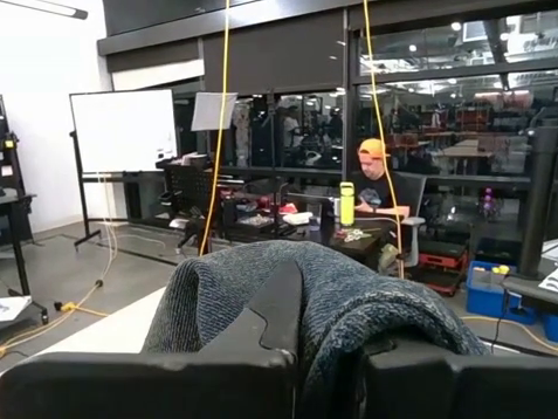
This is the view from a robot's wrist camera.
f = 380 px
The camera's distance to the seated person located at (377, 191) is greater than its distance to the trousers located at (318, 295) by 292 cm.
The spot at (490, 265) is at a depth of 307 cm.
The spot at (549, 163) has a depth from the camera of 96 cm.
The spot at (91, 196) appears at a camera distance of 475 cm.
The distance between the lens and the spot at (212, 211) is 243 cm.
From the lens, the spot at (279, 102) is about 378 cm away.
